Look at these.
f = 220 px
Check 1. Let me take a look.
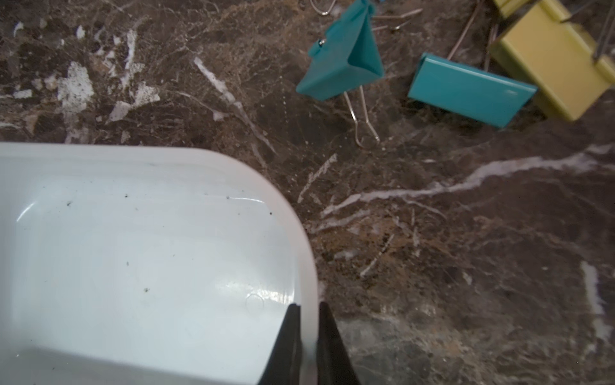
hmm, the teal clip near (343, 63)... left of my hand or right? right
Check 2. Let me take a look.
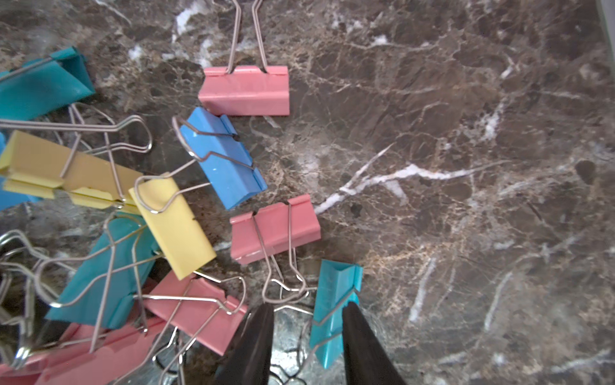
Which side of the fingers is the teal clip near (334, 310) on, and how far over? 0.016 meters to the right
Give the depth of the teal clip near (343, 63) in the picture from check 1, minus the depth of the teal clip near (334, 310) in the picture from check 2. -0.033 meters
